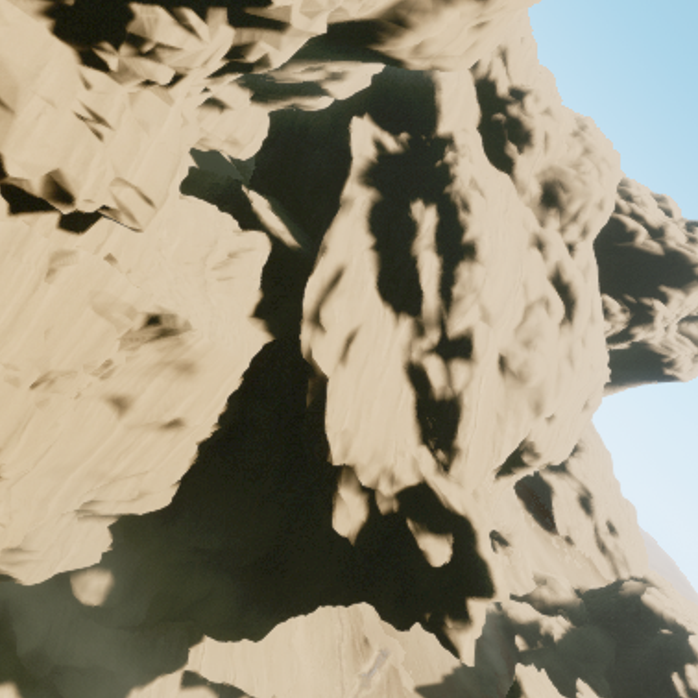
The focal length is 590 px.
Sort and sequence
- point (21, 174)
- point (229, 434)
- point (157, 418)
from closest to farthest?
point (21, 174) < point (157, 418) < point (229, 434)

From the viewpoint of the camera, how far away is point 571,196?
4289 cm

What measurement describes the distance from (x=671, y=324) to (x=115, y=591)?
58.9m

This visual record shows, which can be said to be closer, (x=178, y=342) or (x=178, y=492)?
(x=178, y=342)

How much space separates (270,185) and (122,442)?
20.2 m

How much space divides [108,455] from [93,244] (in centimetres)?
948

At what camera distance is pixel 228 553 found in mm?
29611

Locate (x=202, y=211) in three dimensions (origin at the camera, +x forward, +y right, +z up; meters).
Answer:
(29.20, -7.18, 6.79)

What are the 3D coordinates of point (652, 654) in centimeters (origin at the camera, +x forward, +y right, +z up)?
(6370, 3307, -3312)

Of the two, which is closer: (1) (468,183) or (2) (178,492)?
(2) (178,492)

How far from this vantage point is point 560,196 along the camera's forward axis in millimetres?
42785

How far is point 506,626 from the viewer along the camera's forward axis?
67101mm

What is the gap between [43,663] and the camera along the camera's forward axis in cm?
2875

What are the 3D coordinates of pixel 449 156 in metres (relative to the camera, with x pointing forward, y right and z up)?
(37.49, 6.49, 12.35)

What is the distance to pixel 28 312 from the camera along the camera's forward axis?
51.1 feet

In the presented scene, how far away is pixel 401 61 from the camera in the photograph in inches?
923

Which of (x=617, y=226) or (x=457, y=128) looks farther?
(x=617, y=226)

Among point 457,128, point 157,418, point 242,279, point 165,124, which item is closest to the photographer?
point 165,124

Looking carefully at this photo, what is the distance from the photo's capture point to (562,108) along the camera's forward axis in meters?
47.7

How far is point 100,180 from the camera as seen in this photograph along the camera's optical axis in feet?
52.9

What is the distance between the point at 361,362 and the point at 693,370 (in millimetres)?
52189

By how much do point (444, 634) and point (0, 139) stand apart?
29448 millimetres

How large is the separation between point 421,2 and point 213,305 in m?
14.1
